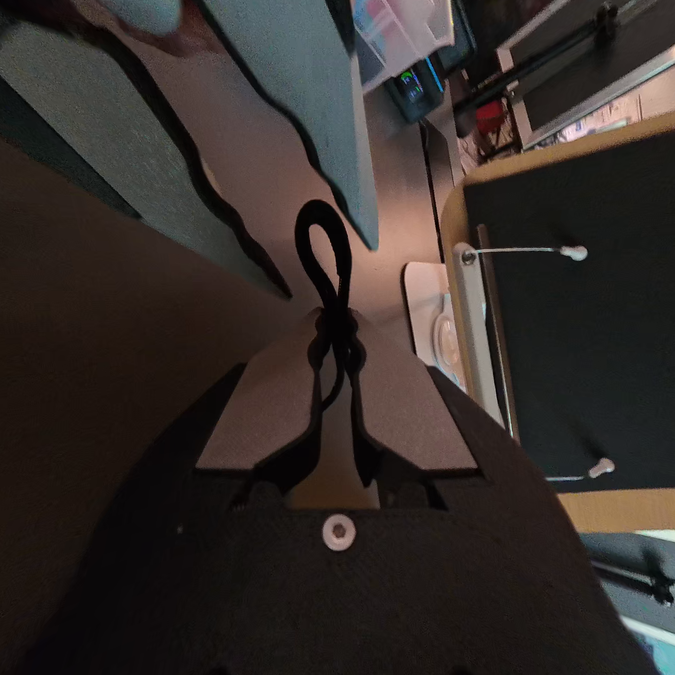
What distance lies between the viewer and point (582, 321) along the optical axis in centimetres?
24.0

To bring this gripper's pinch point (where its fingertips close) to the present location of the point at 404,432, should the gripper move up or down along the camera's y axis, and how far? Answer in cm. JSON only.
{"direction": "down", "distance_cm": 3.8}

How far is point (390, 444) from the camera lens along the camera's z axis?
69 mm

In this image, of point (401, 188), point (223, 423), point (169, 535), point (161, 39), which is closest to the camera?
point (169, 535)

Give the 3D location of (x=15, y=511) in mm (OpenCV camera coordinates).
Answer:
(-121, 65, 106)

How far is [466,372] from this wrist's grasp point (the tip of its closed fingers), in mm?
171

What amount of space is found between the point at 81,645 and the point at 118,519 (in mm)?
19

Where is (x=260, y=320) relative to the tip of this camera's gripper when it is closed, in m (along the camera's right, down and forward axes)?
(-0.052, 0.002, 0.039)

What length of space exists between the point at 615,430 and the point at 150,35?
38.6cm

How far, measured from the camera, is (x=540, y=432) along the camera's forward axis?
0.26 meters

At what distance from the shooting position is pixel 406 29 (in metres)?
0.22

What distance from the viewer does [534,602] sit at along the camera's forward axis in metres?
0.04

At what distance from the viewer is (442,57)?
1.178 feet

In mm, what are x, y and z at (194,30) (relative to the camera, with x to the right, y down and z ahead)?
(-50, -107, 99)

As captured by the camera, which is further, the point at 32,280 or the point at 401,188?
the point at 401,188

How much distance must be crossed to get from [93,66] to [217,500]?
104mm

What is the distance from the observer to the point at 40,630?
0.11 metres

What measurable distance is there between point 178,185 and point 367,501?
266 millimetres

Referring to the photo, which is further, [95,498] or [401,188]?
[401,188]

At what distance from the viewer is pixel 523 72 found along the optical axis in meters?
0.55

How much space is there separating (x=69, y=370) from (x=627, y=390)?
0.38 m

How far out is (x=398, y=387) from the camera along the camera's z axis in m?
0.09

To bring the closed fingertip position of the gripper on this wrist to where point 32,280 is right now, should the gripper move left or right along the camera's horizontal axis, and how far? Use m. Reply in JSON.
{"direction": "left", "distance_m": 0.124}

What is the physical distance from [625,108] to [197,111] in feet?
11.91

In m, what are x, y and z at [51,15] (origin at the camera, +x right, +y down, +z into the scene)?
(-0.068, -0.077, 0.067)

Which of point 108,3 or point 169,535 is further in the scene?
point 108,3

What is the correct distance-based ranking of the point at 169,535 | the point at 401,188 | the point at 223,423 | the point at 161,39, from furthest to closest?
the point at 401,188, the point at 161,39, the point at 223,423, the point at 169,535
